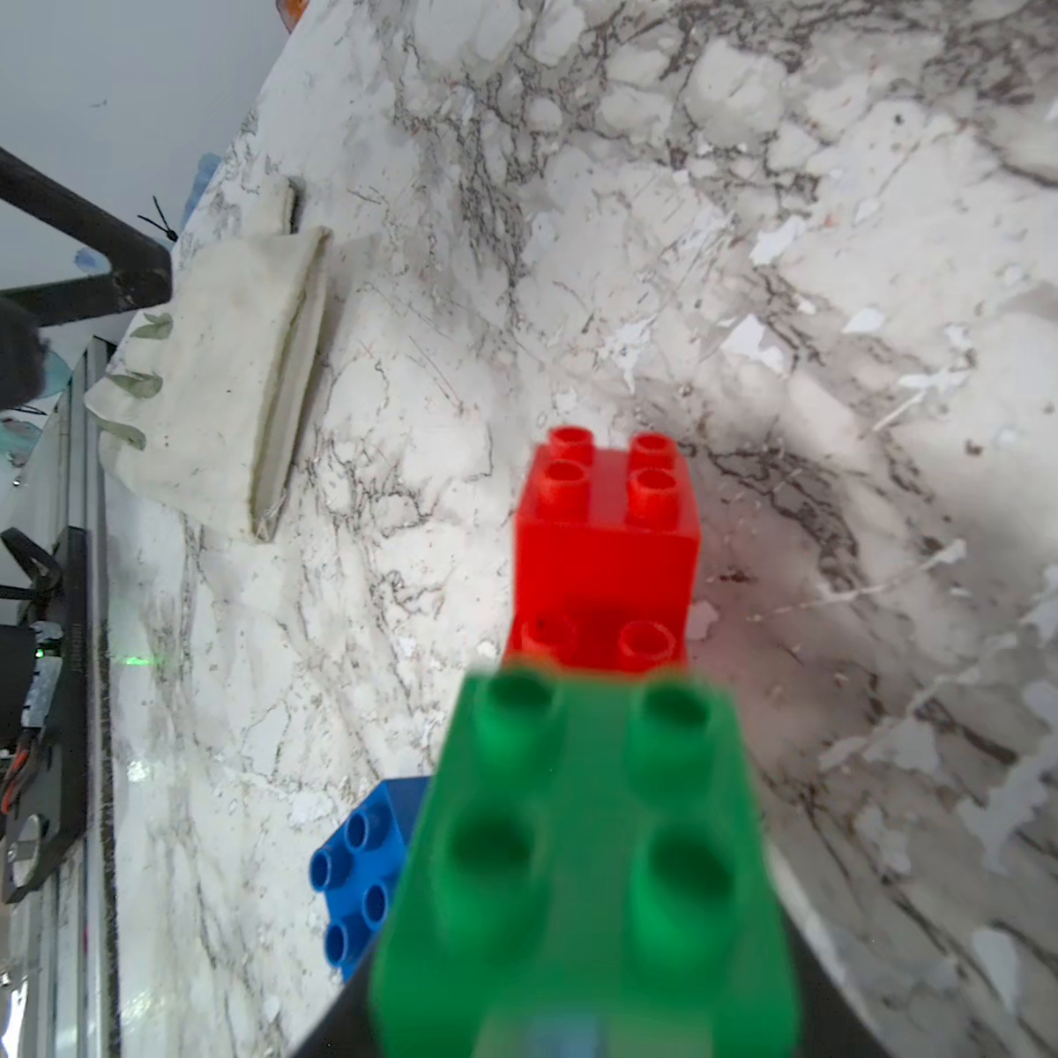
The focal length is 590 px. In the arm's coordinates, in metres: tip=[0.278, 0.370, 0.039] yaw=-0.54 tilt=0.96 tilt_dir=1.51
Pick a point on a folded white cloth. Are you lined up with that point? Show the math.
Folded white cloth: at (232, 384)
Spot straight below the gripper: (661, 843)
Offset right in the image: about -0.224 m
Offset up in the image: about 0.177 m
Image right, in the arm's axes = (cos(yaw), sin(yaw)) = (cos(-0.54), sin(-0.54)) = (0.858, -0.514)
Image up, in the arm's axes = (-sin(yaw), cos(yaw)) = (0.514, 0.858)
Move = offset right * image right + offset up * image up = -0.224 * (0.858, -0.514) + 0.177 * (0.514, 0.858) = (-0.101, 0.267) m
Goal = tip + move = (0.278, 0.370) + (-0.101, 0.267) = (0.177, 0.637) m
Distance to move = sqrt((-0.101)^2 + 0.267^2) = 0.285 m
Lined up (within 0.02 m)? 0.285 >= 0.02, so no
